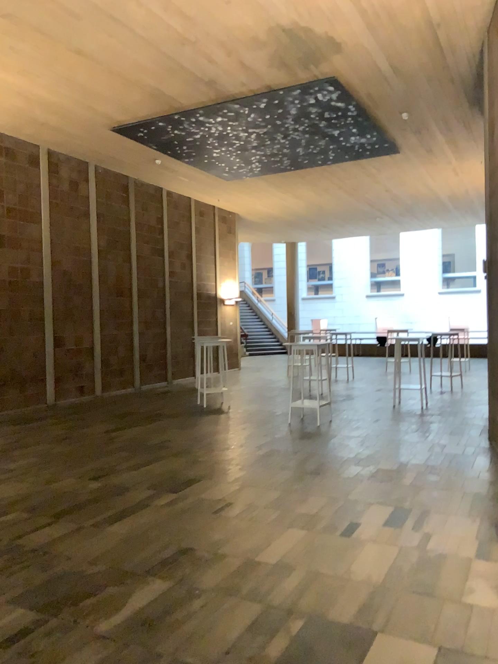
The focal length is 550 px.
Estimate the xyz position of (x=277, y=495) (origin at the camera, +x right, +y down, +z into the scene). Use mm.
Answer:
(235, 1411, 4707)

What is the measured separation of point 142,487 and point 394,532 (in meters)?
2.24

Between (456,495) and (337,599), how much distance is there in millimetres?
2000

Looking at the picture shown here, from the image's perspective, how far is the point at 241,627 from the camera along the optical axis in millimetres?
2730

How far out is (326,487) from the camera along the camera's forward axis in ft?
15.9

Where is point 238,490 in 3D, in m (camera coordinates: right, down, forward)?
(-0.10, 1.41, 4.86)

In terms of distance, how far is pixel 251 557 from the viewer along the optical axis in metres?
3.54

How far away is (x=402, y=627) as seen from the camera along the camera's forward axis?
2.71 meters

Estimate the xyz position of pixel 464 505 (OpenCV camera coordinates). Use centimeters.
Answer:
(169, 139, 436)

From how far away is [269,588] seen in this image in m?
3.13

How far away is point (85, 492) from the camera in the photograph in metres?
4.79

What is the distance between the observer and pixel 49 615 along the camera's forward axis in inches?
114

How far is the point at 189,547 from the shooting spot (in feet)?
12.2

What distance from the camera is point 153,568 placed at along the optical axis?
341cm

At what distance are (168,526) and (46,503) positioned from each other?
116 cm
